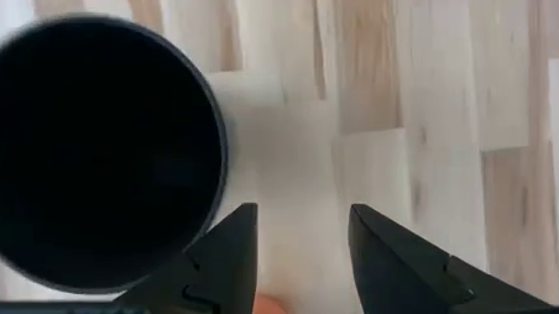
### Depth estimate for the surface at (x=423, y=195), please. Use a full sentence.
The camera sees the surface at (x=423, y=195) at a depth of 24.2 cm.

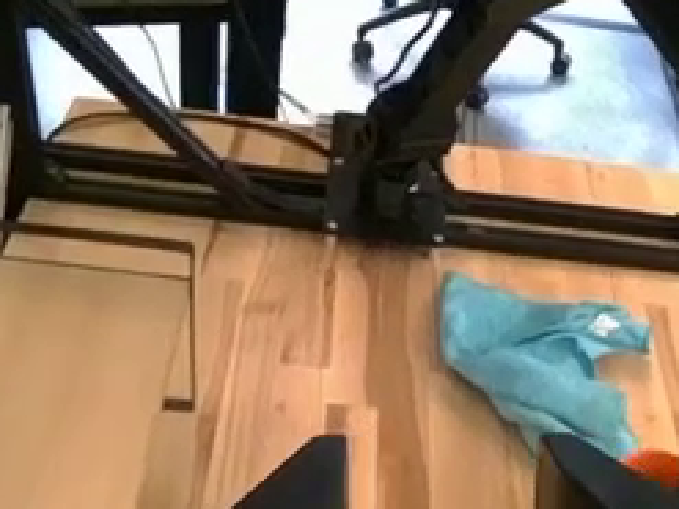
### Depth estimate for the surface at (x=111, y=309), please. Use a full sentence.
The camera sees the surface at (x=111, y=309) at a depth of 60.9 cm.

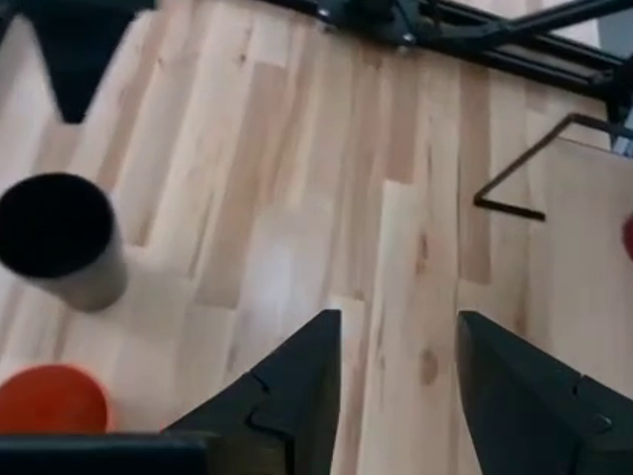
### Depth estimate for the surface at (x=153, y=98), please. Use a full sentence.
The camera sees the surface at (x=153, y=98) at a depth of 54.4 cm.

